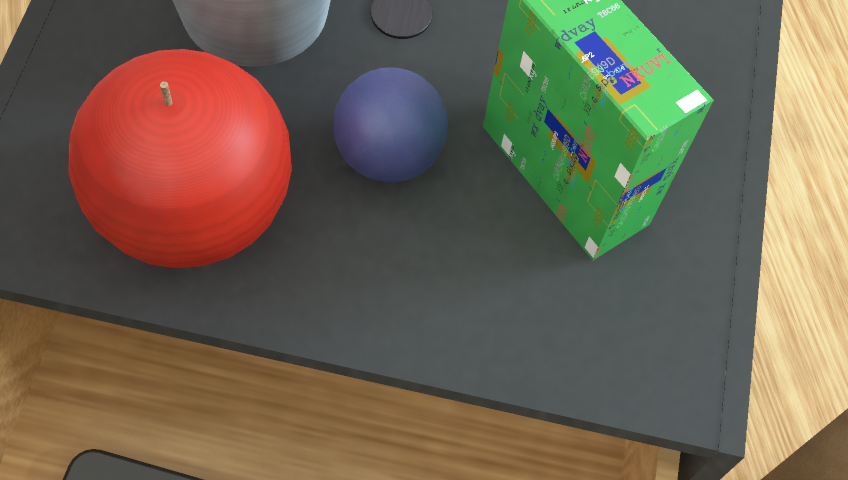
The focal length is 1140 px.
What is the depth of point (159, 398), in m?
0.495
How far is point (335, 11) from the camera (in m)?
0.473
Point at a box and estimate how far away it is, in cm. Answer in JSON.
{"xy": [592, 114], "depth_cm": 37.2}
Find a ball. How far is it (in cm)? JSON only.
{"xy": [390, 125], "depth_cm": 40.3}
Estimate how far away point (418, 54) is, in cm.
46.6
